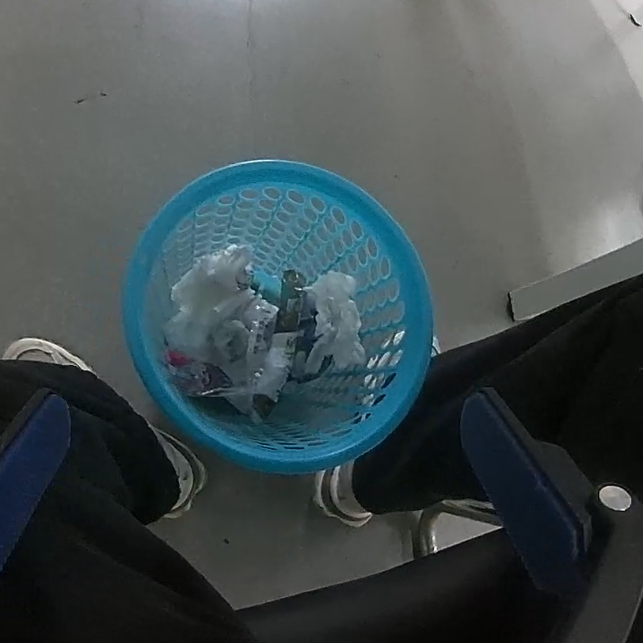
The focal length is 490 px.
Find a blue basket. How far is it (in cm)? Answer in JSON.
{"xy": [298, 214], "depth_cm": 50.2}
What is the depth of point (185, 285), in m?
0.543
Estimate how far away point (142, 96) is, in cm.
71.6
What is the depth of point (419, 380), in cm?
40.6
